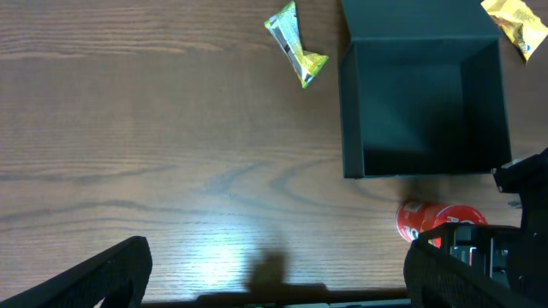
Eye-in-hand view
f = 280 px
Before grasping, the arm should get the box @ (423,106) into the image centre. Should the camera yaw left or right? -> Right.
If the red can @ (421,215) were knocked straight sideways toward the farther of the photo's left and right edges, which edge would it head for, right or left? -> Left.
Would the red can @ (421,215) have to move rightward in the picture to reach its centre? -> No.
